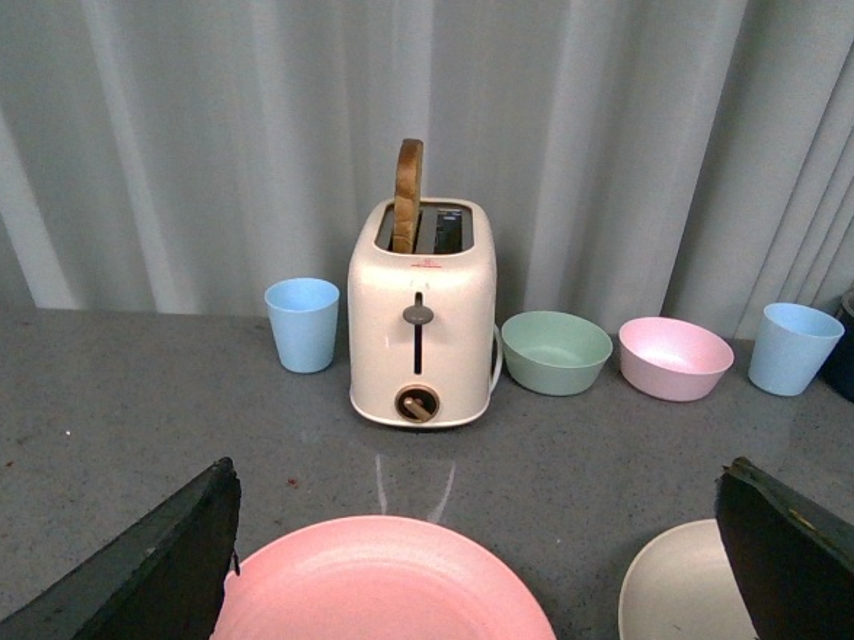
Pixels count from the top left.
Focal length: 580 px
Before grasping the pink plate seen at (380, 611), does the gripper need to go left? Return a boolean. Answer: true
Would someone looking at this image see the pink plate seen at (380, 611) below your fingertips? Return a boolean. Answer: true
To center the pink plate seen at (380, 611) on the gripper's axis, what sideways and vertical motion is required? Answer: left: 1.5 inches, down: 11.1 inches
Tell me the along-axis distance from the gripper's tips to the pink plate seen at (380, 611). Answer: approximately 7.1 inches
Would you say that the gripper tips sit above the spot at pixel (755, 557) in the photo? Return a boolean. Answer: true
